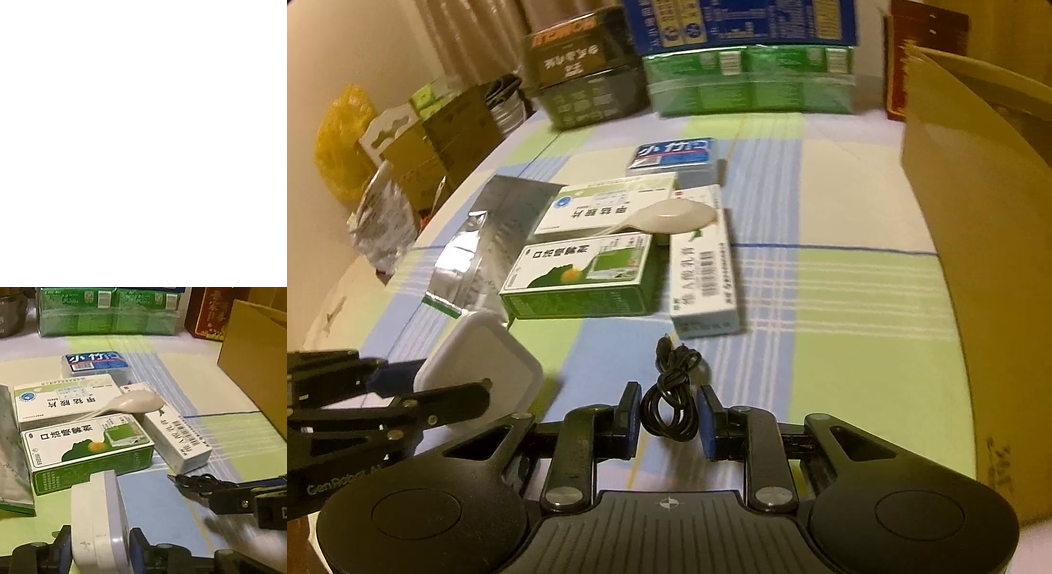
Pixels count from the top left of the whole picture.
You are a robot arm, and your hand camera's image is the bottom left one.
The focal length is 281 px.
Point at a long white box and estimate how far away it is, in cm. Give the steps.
Position in the image: (178, 437)
Endpoints: (150, 413), (200, 467)
Apparent size = sqrt((200 - 150)**2 + (467 - 413)**2) = 74 px
Actual size ~ 7.5 cm
Distance from the camera = focal length * actual size / apparent size = 281 * 7.5 / 74 = 28.5 cm
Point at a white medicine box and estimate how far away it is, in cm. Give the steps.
Position in the image: (67, 397)
Endpoints: (14, 409), (120, 391)
Apparent size = sqrt((120 - 14)**2 + (409 - 391)**2) = 108 px
Actual size ~ 11.9 cm
Distance from the camera = focal length * actual size / apparent size = 281 * 11.9 / 108 = 31.0 cm
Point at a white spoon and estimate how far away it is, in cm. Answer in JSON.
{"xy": [135, 403], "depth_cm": 28.2}
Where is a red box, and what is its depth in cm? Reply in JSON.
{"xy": [217, 302], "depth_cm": 44.6}
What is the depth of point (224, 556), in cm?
9.0
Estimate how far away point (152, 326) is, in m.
0.481
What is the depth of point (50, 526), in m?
0.220
